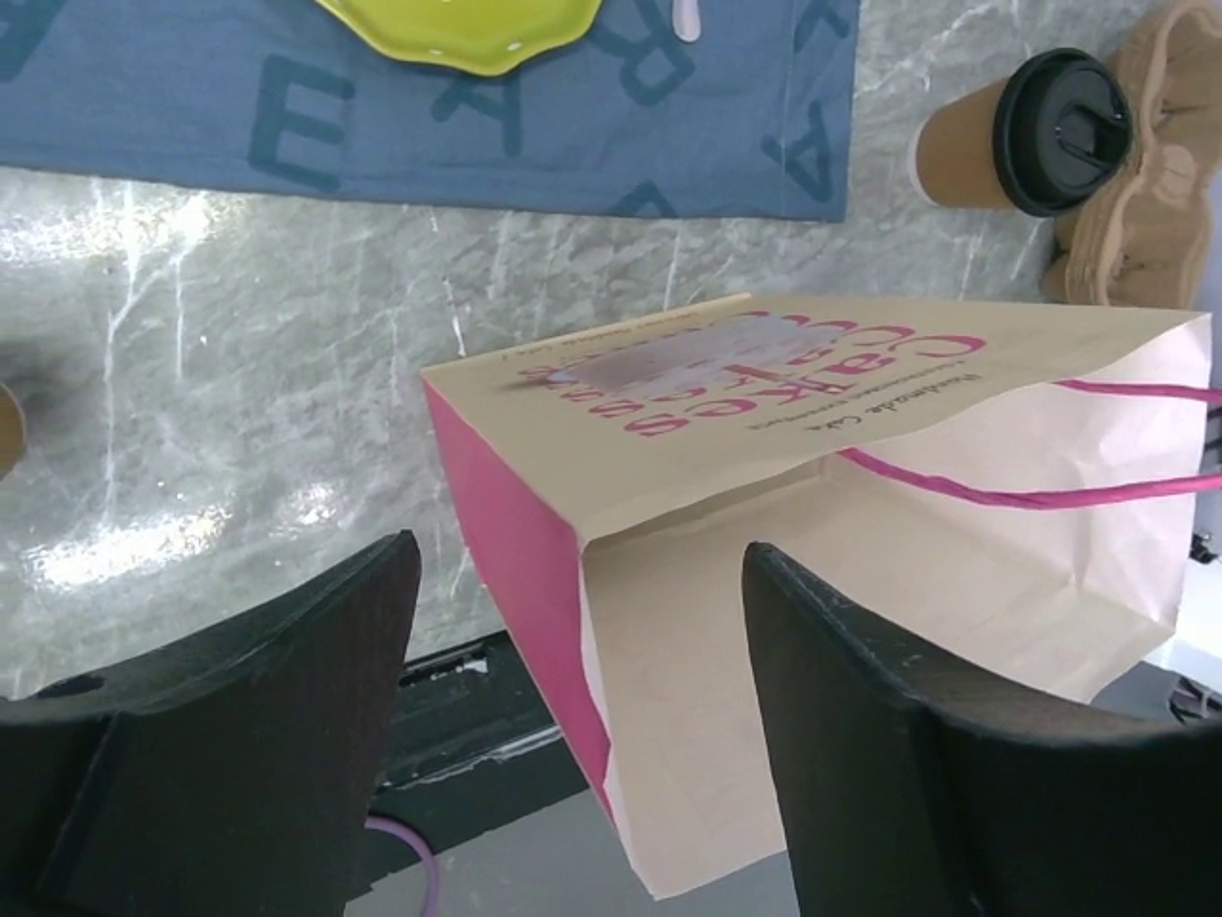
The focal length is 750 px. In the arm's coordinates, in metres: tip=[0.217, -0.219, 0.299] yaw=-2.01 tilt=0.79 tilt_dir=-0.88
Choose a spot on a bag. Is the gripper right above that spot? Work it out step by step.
Bag: pixel (613, 507)
Going straight down, the gripper lands at: (537, 519)
Offset right in the image ≈ 0.014 m
Offset up in the image ≈ 0.005 m
Image right, in the arm's axes = (cos(yaw), sin(yaw)) = (cos(-2.01), sin(-2.01)) = (-0.425, -0.905)
Image up, in the arm's axes = (-sin(yaw), cos(yaw)) = (0.905, -0.425)
Move = offset right × image right + offset up × image up = 0.014 × (-0.425, -0.905) + 0.005 × (0.905, -0.425) = (-0.001, -0.015) m
Target = tip + move = (0.217, -0.219) + (-0.001, -0.015) = (0.216, -0.234) m
Length of the move = √((-0.001)² + (-0.015)²) = 0.015 m
Lined up (within 0.02 m)? 0.015 < 0.02, so yes
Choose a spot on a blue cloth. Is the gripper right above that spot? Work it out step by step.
Blue cloth: pixel (205, 94)
Going straight down, the gripper lands at: (537, 519)
Offset right in the image ≈ -0.080 m
Offset up in the image ≈ 0.150 m
Image right, in the arm's axes = (cos(yaw), sin(yaw)) = (cos(-2.01), sin(-2.01)) = (-0.425, -0.905)
Image up, in the arm's axes = (-sin(yaw), cos(yaw)) = (0.905, -0.425)
Move = offset right × image right + offset up × image up = -0.080 × (-0.425, -0.905) + 0.150 × (0.905, -0.425) = (0.170, 0.009) m
Target = tip + move = (0.217, -0.219) + (0.170, 0.009) = (0.387, -0.210) m
Length of the move = √(0.170² + 0.009²) = 0.170 m
Lined up (within 0.02 m)? 0.170 ≥ 0.02, so no
